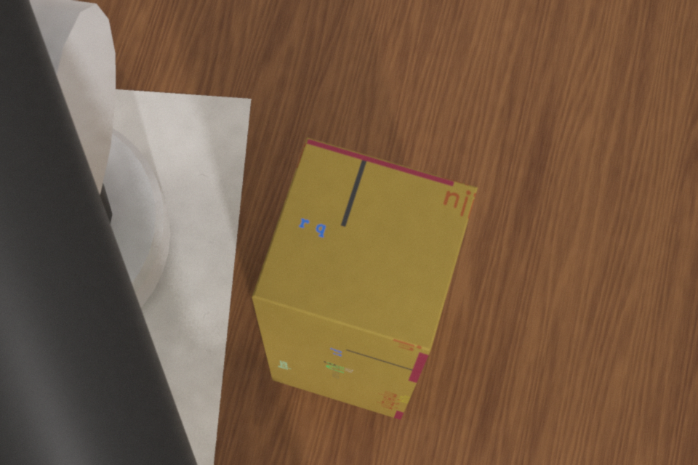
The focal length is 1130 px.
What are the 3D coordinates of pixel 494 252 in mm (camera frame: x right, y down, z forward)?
(85, 12, 662)

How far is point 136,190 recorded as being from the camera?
631 mm

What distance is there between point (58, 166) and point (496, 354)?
352 mm

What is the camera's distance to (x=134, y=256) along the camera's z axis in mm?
620

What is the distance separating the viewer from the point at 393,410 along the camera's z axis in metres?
0.609

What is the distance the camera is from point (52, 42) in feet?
1.432

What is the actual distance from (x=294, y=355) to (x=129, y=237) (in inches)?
5.28

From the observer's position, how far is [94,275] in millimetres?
364

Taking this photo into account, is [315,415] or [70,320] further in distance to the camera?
[315,415]

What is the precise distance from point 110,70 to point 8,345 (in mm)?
197

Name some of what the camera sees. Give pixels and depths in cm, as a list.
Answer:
- box (358, 276): 46.0 cm

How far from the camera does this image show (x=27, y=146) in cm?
34.0

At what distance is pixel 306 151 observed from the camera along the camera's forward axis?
1.562ft

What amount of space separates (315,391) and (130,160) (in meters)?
0.167

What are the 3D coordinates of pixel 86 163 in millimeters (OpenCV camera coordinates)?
(-87, -23, 373)

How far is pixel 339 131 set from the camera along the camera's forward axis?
26.90 inches

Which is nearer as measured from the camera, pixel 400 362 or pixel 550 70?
pixel 400 362

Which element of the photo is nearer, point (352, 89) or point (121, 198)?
point (121, 198)
